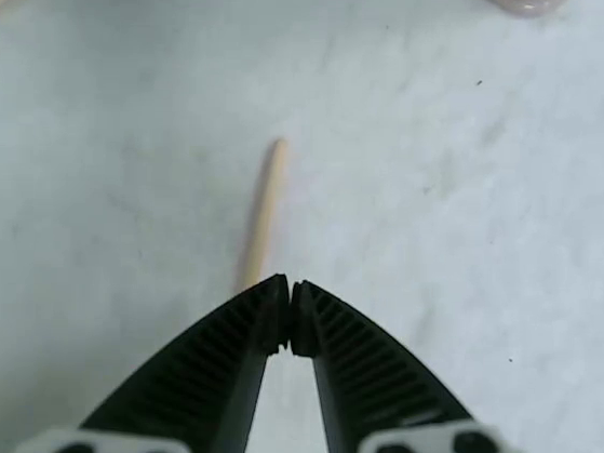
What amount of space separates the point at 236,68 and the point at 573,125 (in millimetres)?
133

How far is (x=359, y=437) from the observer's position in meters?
0.081

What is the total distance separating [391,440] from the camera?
0.253 ft

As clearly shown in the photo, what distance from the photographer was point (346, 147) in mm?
188

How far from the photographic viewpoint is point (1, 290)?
176mm

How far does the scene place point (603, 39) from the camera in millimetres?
197

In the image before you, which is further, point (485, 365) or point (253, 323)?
point (485, 365)

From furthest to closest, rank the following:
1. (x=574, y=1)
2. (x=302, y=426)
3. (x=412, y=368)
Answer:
(x=574, y=1)
(x=302, y=426)
(x=412, y=368)

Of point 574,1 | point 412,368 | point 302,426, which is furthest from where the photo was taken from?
point 574,1

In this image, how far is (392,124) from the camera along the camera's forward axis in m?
0.190

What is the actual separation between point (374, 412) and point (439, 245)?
0.350 ft

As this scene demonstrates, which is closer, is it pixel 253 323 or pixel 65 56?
pixel 253 323

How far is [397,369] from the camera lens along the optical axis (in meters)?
0.098

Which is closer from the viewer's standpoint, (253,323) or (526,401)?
(253,323)

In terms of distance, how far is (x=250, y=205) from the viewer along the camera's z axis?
0.601ft

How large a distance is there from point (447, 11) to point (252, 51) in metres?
0.080

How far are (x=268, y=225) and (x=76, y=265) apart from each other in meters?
0.070

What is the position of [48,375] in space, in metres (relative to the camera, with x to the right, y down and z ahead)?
(-0.088, 0.052, 0.172)

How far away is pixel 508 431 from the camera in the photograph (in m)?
0.173

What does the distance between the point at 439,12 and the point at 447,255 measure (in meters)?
0.098

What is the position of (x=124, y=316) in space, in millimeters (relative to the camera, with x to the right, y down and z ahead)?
(-63, 32, 175)

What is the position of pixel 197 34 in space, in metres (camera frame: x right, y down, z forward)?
(-0.041, -0.076, 0.194)

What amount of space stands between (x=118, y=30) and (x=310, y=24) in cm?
7.5
